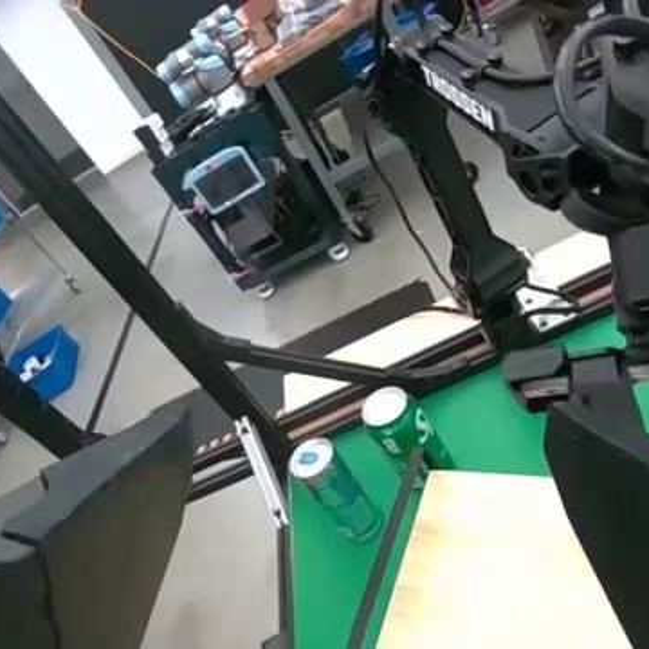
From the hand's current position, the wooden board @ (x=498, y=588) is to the right.
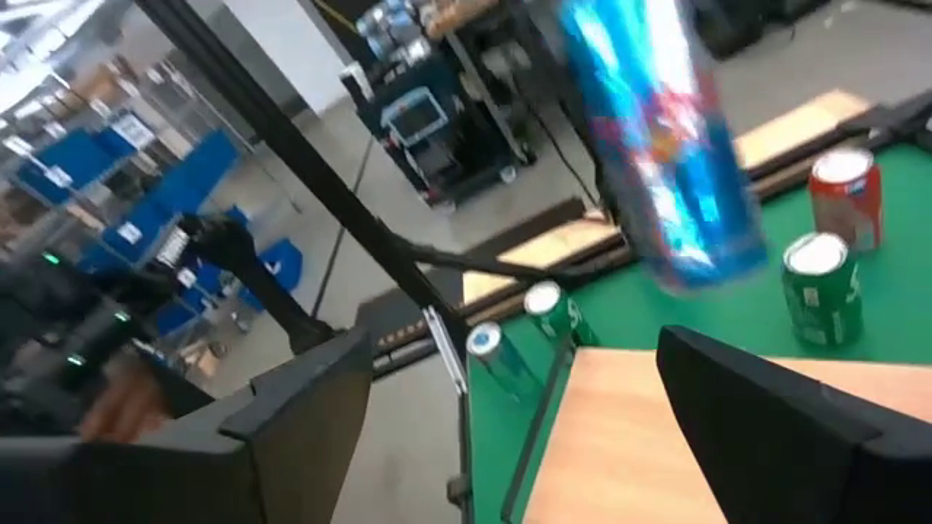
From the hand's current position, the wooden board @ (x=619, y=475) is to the right.
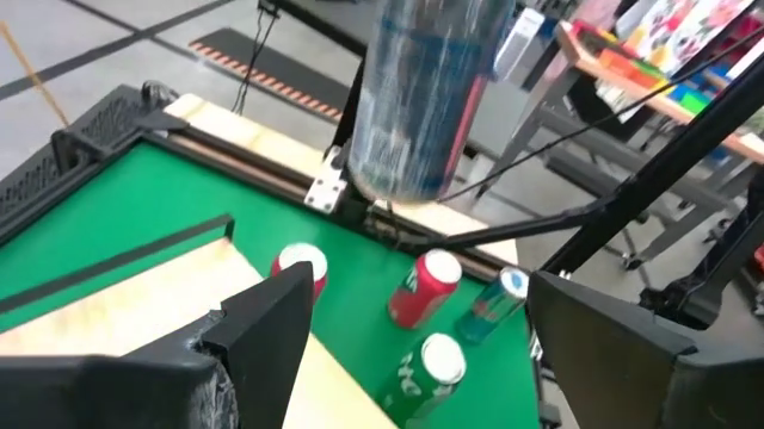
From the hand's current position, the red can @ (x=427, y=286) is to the right.
